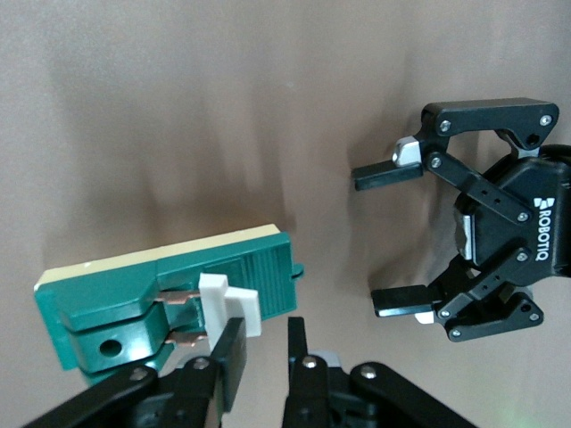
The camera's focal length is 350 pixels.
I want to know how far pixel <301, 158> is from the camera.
0.195 metres
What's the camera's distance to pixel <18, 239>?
0.160 metres
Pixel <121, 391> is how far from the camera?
0.102 metres
